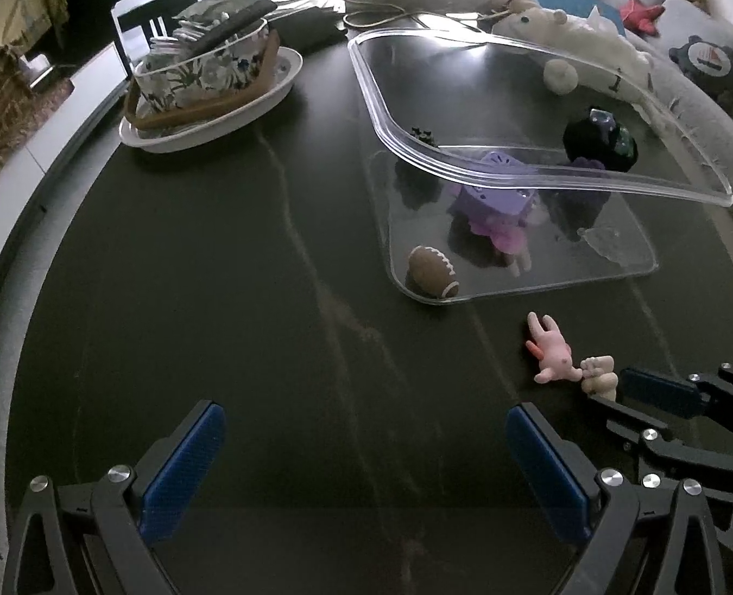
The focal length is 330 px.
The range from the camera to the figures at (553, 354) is 0.14 m.
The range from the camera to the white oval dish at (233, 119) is 0.24 m.
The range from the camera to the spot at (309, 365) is 0.16 m.
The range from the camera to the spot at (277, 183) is 0.22 m.
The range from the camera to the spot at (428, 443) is 0.14 m.
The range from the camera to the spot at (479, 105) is 0.21 m.
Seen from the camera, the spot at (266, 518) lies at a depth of 0.13 m.
